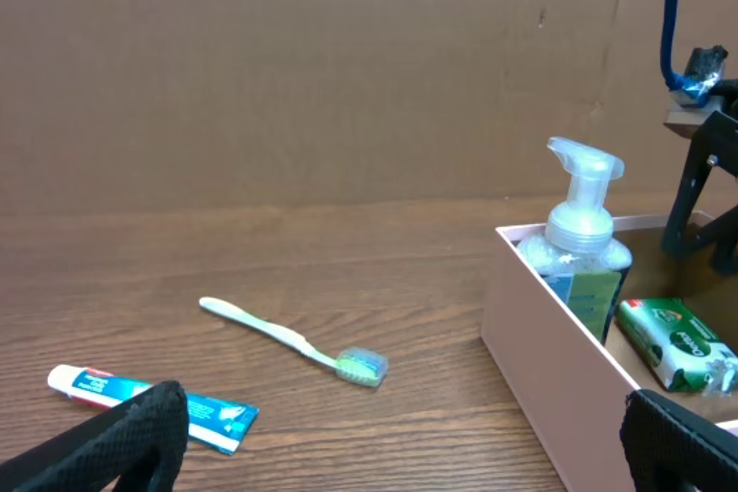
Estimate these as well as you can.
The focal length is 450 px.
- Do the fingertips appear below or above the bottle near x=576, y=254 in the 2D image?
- Below
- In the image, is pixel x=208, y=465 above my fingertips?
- No
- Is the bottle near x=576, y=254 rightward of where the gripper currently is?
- Yes
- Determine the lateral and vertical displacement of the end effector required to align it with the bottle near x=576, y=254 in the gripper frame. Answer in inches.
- 4.4 inches to the right, 2.4 inches down
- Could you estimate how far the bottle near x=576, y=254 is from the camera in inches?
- Approximately 11.6 inches
